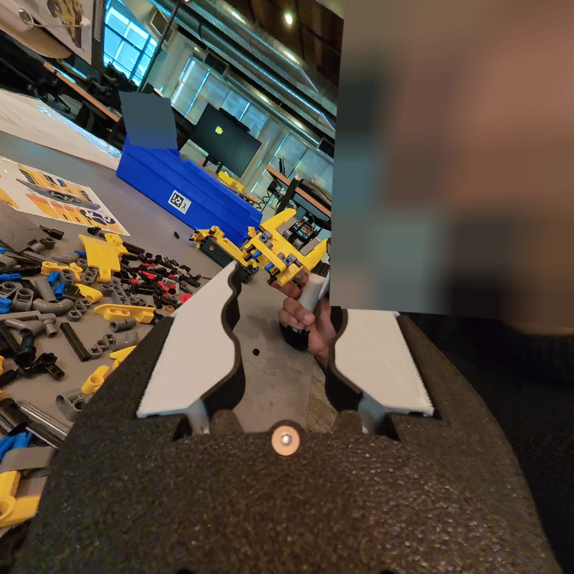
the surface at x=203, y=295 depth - 10.3 cm
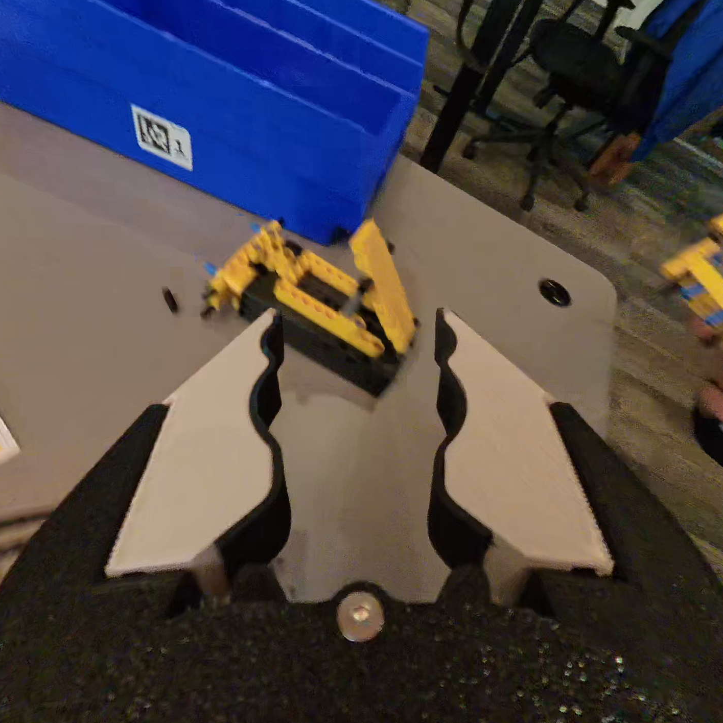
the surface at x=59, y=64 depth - 25.9 cm
